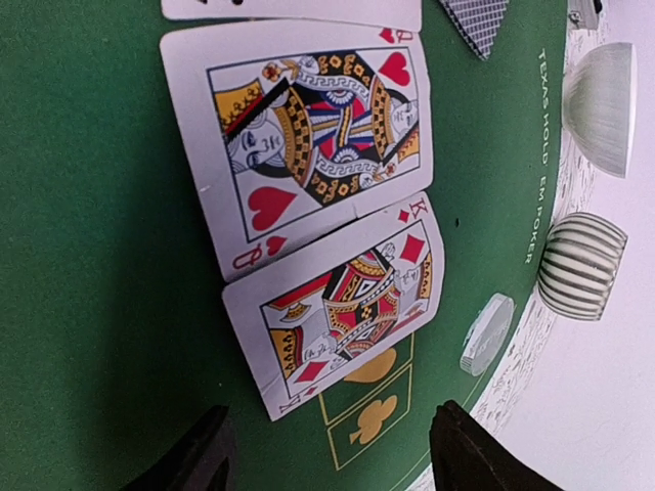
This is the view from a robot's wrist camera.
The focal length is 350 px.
camera-to-point at (290, 359) distance (centimetres): 10.3
depth at the point at (463, 60) (centimetres): 12.3
distance between the point at (524, 320) and the point at (532, 328) (centimetres): 6.7
far object the point at (299, 14) vs the point at (524, 320): point at (524, 320)
the point at (532, 328) depth estimate (centimetres): 36.2
